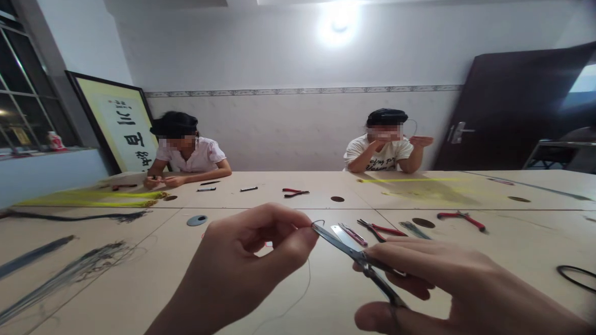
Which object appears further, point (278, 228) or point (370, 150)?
point (370, 150)

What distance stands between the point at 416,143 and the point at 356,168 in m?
0.345

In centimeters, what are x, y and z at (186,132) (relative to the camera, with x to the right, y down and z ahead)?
(-64.7, -27.0, 83.6)

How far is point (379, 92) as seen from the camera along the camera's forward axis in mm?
1918

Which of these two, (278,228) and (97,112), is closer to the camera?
(278,228)

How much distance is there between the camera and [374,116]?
3.412 feet

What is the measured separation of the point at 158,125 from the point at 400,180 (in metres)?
1.383

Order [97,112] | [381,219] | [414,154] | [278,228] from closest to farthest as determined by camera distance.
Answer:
[278,228]
[381,219]
[414,154]
[97,112]

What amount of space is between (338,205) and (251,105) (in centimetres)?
186.5

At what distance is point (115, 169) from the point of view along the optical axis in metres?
1.518

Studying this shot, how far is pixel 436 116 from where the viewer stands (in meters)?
2.090

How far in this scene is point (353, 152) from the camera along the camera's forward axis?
1.177 meters

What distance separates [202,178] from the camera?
2.911ft

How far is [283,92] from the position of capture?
71.81 inches

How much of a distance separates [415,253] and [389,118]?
1.098 metres

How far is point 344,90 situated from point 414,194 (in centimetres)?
169.2

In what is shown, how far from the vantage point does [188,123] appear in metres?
0.821

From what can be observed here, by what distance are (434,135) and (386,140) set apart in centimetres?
185.2

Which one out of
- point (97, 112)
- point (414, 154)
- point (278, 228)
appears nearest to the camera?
point (278, 228)

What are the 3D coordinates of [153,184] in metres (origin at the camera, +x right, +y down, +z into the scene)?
(-0.737, 0.115, 0.724)

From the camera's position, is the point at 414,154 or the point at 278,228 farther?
the point at 414,154

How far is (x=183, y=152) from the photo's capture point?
3.100 feet

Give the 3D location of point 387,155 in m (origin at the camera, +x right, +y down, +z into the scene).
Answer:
(0.613, -0.112, 1.212)
